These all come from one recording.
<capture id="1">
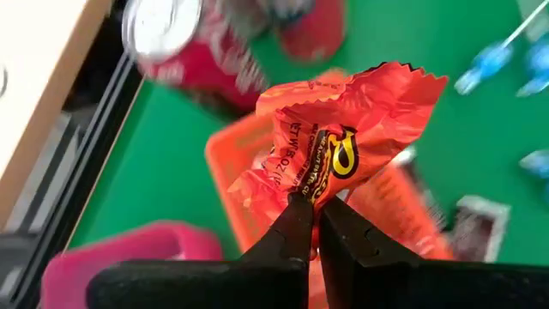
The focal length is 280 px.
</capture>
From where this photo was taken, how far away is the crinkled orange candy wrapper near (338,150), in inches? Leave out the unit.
3.5
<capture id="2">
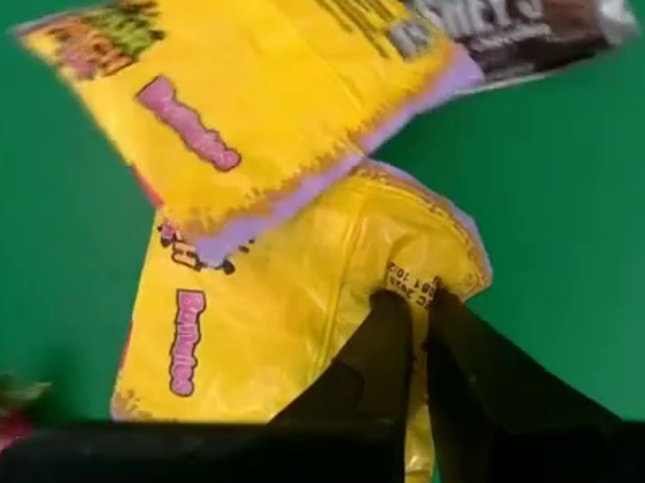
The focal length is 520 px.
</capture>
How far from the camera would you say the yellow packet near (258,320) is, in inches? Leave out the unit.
4.5
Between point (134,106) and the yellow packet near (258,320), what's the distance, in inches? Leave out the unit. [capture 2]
2.0
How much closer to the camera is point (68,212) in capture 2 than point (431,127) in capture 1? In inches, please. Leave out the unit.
3.0
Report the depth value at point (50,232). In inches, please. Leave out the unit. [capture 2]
5.9
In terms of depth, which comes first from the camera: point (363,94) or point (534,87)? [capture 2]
point (363,94)
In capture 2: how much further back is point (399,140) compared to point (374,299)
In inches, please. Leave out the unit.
1.9
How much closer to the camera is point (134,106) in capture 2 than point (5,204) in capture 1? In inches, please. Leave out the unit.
8.8
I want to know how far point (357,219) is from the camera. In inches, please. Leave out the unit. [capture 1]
3.1
